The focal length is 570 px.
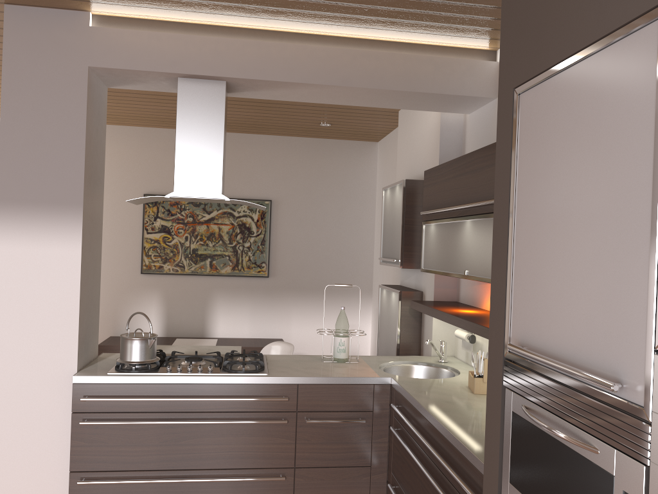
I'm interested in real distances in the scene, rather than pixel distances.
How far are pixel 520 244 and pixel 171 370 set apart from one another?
1.98m

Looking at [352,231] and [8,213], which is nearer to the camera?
[8,213]

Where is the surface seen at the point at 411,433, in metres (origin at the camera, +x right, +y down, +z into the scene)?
(0.38, 0.85, 2.60)

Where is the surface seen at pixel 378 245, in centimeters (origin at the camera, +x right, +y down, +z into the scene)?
(51, -2, 588)

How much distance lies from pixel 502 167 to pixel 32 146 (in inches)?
90.0

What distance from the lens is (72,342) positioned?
284 cm

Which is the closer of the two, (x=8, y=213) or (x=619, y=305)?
(x=619, y=305)

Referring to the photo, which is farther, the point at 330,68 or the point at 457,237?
the point at 330,68

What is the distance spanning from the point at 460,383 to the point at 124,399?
65.8 inches

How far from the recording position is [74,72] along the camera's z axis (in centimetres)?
283

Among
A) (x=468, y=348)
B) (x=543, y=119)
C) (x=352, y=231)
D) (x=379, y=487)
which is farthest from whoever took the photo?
(x=352, y=231)

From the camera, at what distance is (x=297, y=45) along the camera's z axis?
9.79ft

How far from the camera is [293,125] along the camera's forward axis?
210 inches

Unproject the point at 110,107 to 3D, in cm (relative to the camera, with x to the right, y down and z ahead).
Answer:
(-188, -120, 492)

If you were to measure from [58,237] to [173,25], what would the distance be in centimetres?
122

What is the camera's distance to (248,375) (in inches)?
115

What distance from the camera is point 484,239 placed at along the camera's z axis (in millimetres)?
2497

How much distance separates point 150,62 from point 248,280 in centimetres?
325

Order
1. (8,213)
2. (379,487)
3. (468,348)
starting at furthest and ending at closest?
(468,348), (379,487), (8,213)

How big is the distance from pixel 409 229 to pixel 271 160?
2.49 m

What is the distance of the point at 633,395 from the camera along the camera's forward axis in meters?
1.09

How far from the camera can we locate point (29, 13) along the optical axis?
2.80 m

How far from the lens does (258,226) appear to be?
19.2ft
